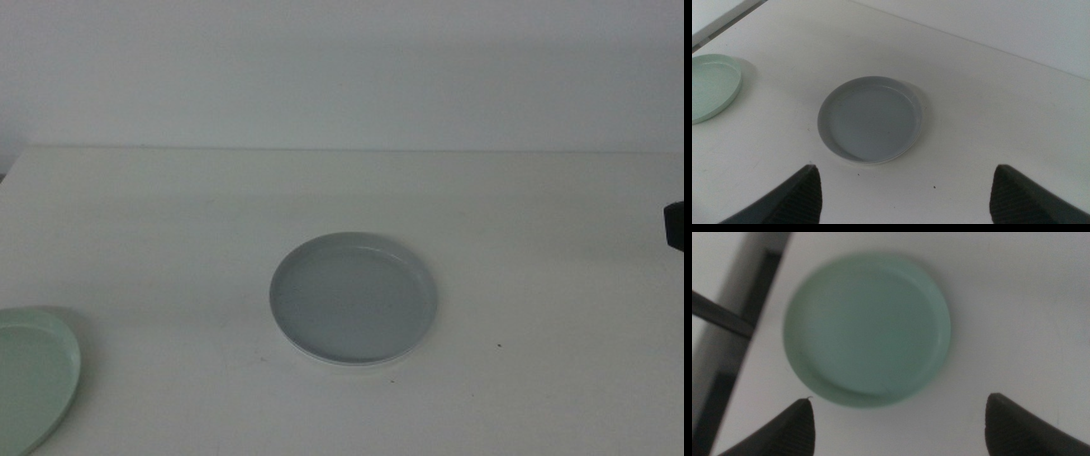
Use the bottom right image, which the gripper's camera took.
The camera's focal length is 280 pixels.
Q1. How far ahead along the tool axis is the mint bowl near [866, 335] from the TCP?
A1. Approx. 0.212 metres

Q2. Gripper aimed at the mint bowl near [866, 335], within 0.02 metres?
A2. No

